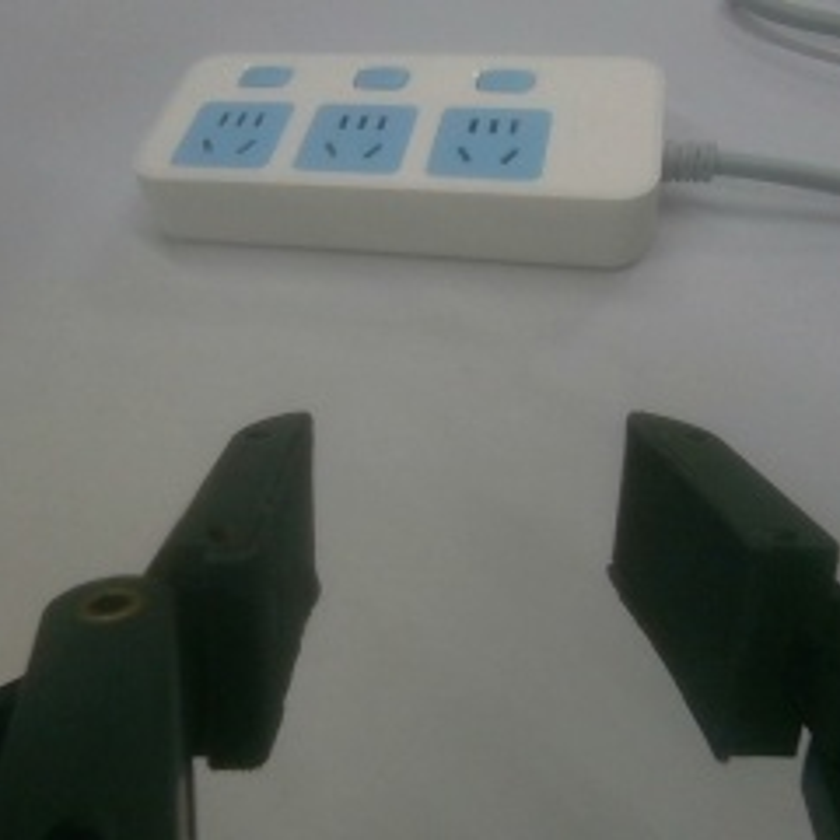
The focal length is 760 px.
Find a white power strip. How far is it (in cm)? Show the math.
Location: (460, 155)
Edges: (138, 161), (659, 161)
Size in pixels = 659 - 138 = 521 px
True size ~ 16.4 cm
Distance = focal length * true size / size in pixels = 760 * 16.4 / 521 = 23.9 cm
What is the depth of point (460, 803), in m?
0.161
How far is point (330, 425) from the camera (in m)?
0.218
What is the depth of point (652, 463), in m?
0.090
